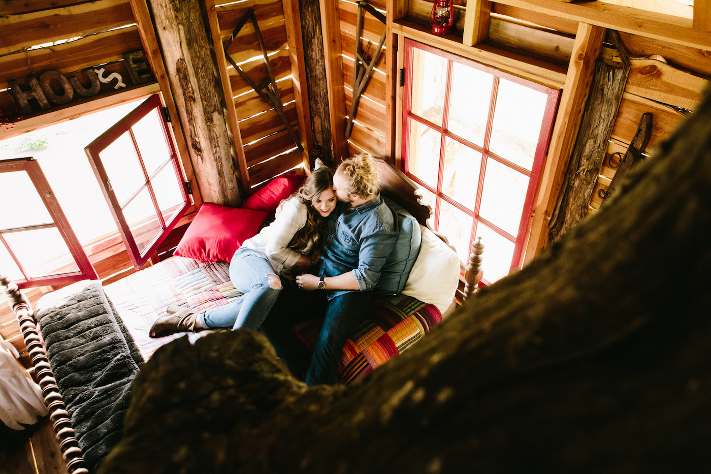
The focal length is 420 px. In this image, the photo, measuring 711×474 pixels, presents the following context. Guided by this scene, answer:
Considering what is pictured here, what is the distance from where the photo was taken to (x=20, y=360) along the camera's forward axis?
339cm

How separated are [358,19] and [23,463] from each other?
3896mm

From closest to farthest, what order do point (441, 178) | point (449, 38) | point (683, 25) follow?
point (683, 25)
point (449, 38)
point (441, 178)

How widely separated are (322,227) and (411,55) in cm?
130

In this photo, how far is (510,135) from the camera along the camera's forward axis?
15.7ft

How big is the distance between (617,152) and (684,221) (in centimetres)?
204

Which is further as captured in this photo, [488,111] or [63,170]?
[63,170]

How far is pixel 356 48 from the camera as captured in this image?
328cm

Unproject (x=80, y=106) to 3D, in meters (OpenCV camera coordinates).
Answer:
(-1.88, -0.89, 2.89)

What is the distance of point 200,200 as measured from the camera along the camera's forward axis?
3830 mm

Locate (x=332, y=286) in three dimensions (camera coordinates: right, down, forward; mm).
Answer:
(-141, 311, 2641)

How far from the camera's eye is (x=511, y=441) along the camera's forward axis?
31 centimetres

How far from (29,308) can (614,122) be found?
368 cm

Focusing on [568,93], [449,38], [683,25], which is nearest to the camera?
[683,25]

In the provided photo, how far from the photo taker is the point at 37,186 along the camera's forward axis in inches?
109

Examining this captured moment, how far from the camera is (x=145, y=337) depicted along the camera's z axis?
2.71m

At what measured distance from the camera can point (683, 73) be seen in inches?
64.9

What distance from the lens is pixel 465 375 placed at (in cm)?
37

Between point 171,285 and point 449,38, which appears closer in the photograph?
point 449,38

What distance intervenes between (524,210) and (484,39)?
1.00 meters

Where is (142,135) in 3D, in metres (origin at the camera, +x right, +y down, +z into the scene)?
(-1.62, -0.77, 3.21)

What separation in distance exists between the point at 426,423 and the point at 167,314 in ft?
9.28
